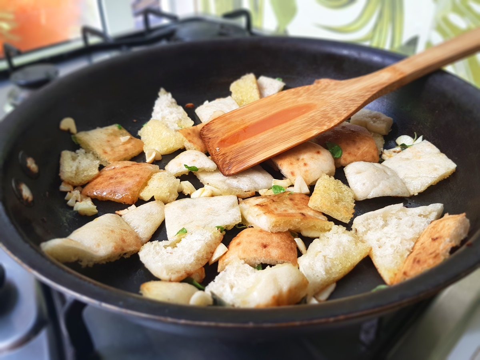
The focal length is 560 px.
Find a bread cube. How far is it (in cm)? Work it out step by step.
Pixel: (95, 242)
Opposite edges: (45, 252), (137, 235)
Apparent span = √((137 − 45)² + (252 − 235)²) = 94 px
Physical span ≈ 5.1 cm
Distance = focal length × physical span / apparent span = 560 × 5.1 / 94 = 30.4 cm
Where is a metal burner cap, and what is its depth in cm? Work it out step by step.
Pixel: (34, 75)
Opposite edges: (10, 80), (58, 71)
Apparent span = √((58 − 10)² + (80 − 71)²) = 49 px
Physical span ≈ 4.2 cm
Distance = focal length × physical span / apparent span = 560 × 4.2 / 49 = 48.0 cm
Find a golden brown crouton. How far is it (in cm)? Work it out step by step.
Pixel: (120, 181)
Opposite edges: (82, 194), (158, 169)
Apparent span = √((158 − 82)² + (194 − 169)²) = 80 px
Physical span ≈ 5.0 cm
Distance = focal length × physical span / apparent span = 560 × 5.0 / 80 = 35.0 cm
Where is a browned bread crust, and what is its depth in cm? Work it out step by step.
Pixel: (261, 249)
Opposite edges: (218, 260), (296, 245)
Apparent span = √((296 − 218)² + (260 − 245)²) = 79 px
Physical span ≈ 4.3 cm
Distance = focal length × physical span / apparent span = 560 × 4.3 / 79 = 30.5 cm
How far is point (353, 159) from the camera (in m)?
0.373
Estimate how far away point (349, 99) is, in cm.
38.2
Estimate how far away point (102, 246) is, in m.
0.303
